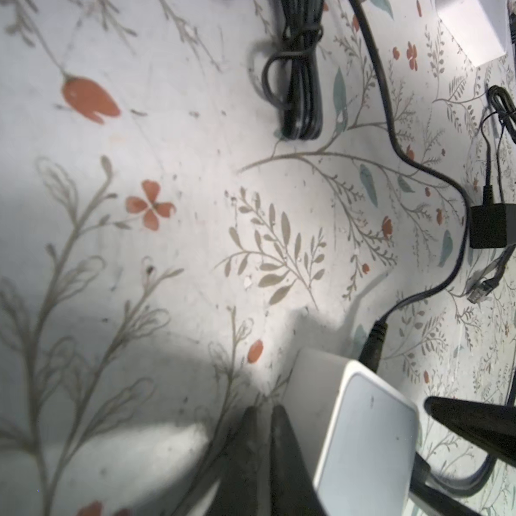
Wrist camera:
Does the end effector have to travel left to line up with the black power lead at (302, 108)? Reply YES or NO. NO.
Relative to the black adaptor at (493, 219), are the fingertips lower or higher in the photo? Lower.
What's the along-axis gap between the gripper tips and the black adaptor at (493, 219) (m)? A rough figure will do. 0.16 m.
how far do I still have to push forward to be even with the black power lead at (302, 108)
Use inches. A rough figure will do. 2 in.
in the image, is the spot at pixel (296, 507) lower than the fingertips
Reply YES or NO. YES.
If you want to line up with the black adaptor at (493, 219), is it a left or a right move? Right.
